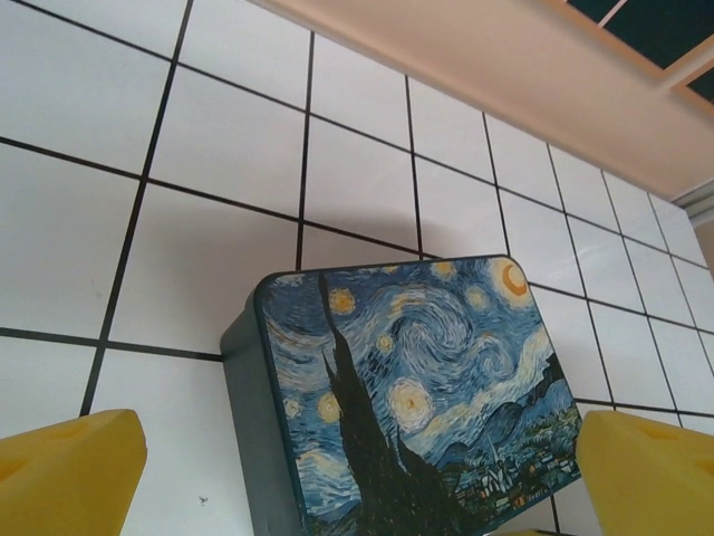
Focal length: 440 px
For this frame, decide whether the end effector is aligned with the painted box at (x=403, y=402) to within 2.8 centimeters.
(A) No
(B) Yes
(A)
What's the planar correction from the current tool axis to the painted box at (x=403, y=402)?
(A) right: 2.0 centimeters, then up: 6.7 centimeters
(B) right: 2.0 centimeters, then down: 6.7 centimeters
(B)
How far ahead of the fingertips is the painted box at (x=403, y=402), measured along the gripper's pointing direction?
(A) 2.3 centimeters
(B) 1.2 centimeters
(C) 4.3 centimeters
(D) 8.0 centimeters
(D)
